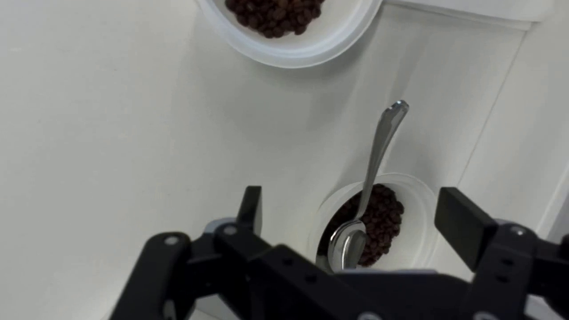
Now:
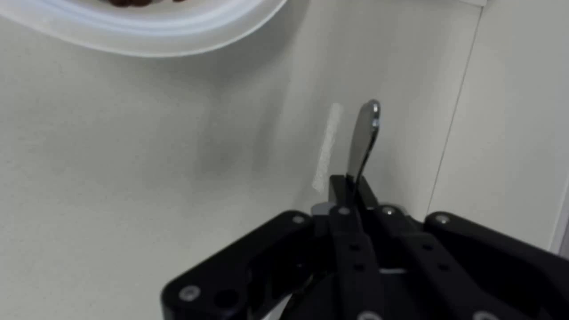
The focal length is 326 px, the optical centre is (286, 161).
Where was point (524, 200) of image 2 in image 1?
[532, 185]
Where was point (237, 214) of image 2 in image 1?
[316, 161]
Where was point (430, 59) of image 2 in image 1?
[472, 71]
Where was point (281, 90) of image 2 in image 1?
[353, 86]
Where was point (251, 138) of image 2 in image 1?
[331, 115]
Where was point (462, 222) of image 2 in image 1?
on the gripper
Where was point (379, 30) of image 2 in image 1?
[430, 49]
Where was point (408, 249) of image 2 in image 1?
on the gripper
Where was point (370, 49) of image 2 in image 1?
[421, 61]
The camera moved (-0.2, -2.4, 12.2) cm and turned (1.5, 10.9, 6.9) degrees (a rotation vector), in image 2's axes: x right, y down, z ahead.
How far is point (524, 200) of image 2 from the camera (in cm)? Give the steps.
In image 1: (532, 185)
Lens distortion: small
Without the rotation = (532, 185) rotated by (-1.5, -10.9, -6.9) degrees = (448, 167)
Parallax in x = 448 - 524 = -76 px
Pixels from centre = 448 - 286 = 162 px
Depth = (focal length * move right - pixels from centre * move ahead) / parallax = (326 * (-0.2) - 162 * 12.2) / (-76) = (-65.2 - 1976.4) / (-76) = -2041.6 / (-76) = 26.9 cm
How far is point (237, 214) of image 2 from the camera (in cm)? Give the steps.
In image 1: (316, 161)
Lens distortion: small
Without the rotation = (316, 161) rotated by (-1.5, -10.9, -6.9) degrees = (254, 170)
Parallax in y = 170 - 214 = -44 px
Pixels from centre = 170 - 161 = 9 px
Depth = (focal length * move down - pixels from centre * move ahead) / parallax = (326 * (-2.4) - 9 * 12.2) / (-44) = (-782.4 - 109.8) / (-44) = -892.2 / (-44) = 20.3 cm
